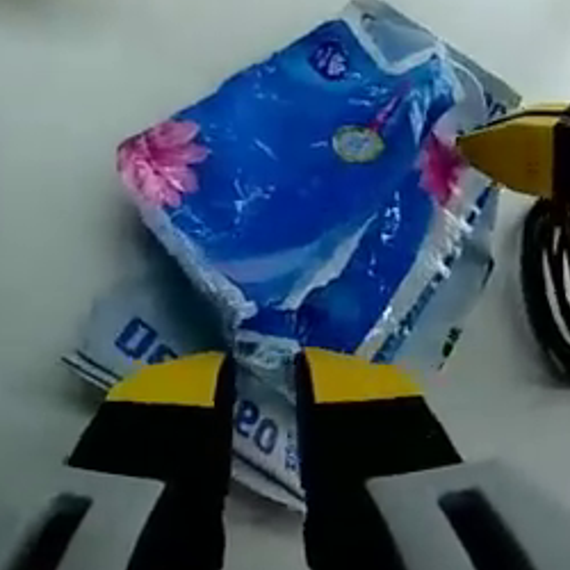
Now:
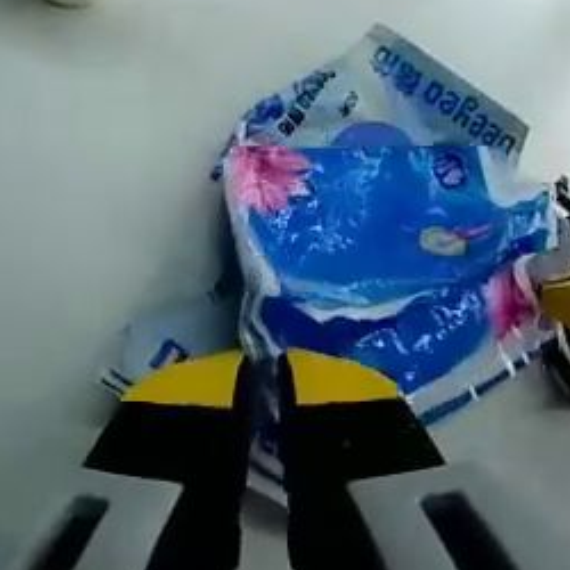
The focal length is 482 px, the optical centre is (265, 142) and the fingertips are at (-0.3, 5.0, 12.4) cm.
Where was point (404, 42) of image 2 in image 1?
[389, 9]
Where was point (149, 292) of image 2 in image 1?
[116, 267]
